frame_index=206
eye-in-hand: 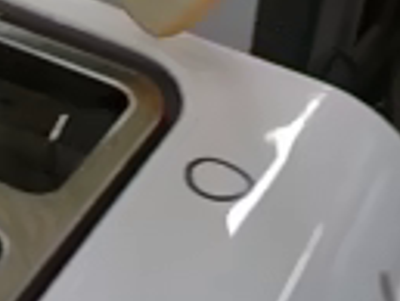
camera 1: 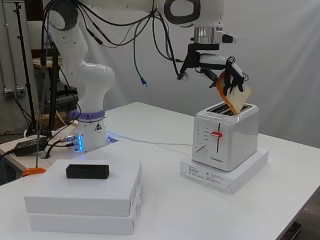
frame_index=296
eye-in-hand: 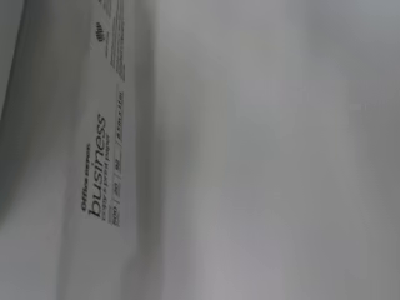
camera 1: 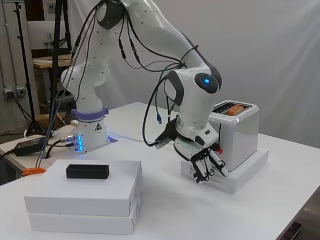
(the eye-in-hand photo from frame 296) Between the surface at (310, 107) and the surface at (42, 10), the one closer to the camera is the surface at (42, 10).
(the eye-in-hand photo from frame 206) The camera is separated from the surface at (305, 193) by 18cm.
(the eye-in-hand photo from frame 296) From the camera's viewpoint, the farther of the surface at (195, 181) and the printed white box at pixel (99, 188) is the surface at (195, 181).
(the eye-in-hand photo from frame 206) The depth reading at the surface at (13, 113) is 22cm.
